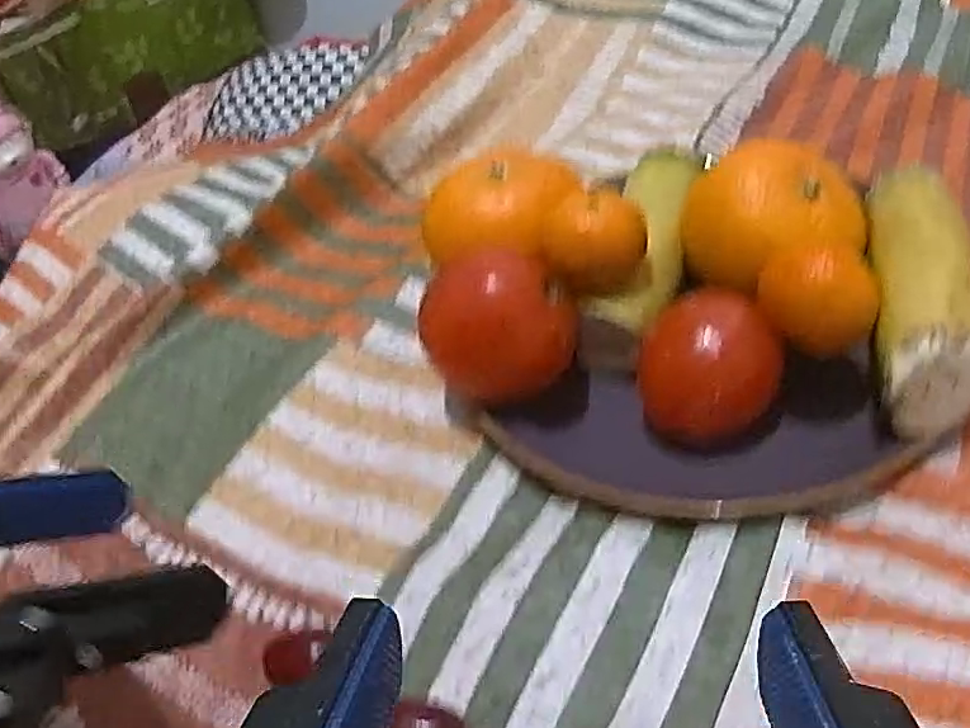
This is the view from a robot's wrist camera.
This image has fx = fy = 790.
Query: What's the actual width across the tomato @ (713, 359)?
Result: 1.7 inches
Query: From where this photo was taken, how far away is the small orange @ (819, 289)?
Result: 8.5 inches
